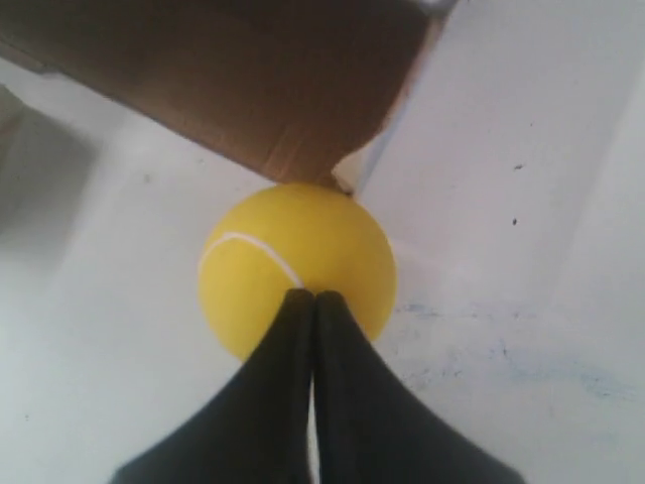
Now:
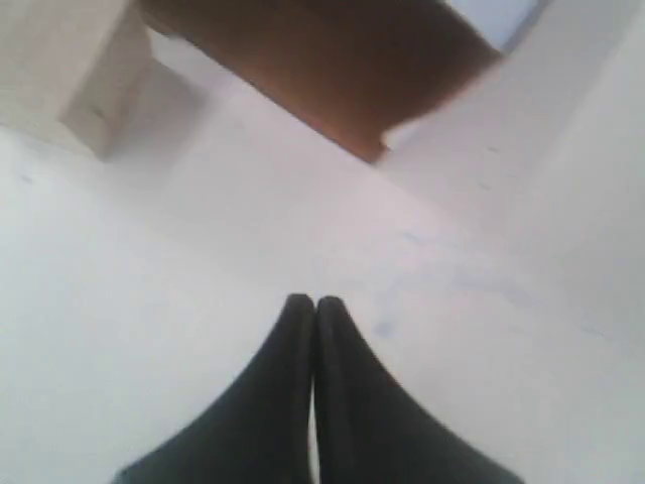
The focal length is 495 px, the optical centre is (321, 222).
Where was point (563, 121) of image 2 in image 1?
[638, 123]
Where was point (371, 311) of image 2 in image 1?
hidden
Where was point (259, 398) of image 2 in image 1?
on the gripper
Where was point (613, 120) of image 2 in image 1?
out of view
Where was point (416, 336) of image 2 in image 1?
hidden
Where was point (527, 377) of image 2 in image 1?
out of view
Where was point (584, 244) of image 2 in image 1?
out of view
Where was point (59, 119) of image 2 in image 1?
out of view
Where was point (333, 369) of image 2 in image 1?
on the gripper
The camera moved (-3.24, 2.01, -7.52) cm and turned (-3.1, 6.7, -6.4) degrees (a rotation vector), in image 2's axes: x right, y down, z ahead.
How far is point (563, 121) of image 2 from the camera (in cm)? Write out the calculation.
In image 1: (638, 123)
Lens distortion: small
Without the rotation = (638, 123) rotated by (3.1, -6.7, 6.4) degrees = (574, 133)
Shift in y = 133 − 121 = 12 px
Pixels from centre = 133 − 222 = -89 px
Depth = (focal length × move down − pixels from centre × move ahead) ÷ shift = (495 × 2.01 − (-89) × (-7.52)) ÷ 12 = (994.95 − 669.28) ÷ 12 = 325.67 ÷ 12 = 27.1 cm
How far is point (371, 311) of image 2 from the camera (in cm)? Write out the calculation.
In image 1: hidden, so can't triangulate
Depth by eye ≈ 25.6 cm
